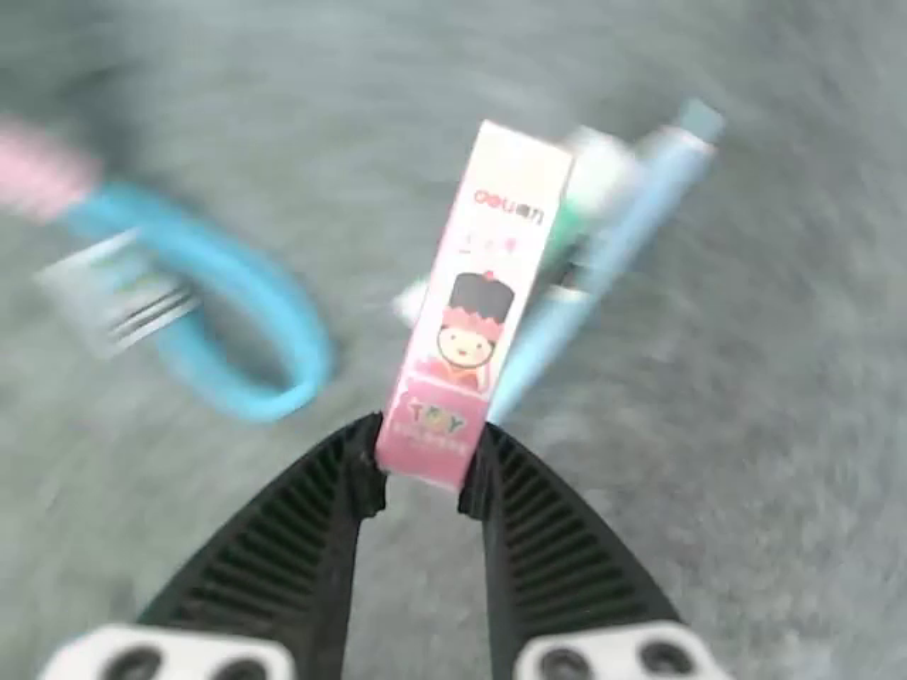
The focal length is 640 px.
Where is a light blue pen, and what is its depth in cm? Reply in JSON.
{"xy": [682, 155], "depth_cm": 21.1}
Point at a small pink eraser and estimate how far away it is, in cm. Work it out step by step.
Position in the image: (515, 177)
Edges: (427, 292), (517, 322)
Size in pixels = √((517 - 427)² + (322 - 292)²) = 95 px
Real size ≈ 1.7 cm
Depth = focal length · real size / size in pixels = 640 · 1.7 / 95 = 11.5 cm
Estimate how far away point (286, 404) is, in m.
0.211
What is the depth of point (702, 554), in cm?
23.5
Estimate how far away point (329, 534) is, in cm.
9.8
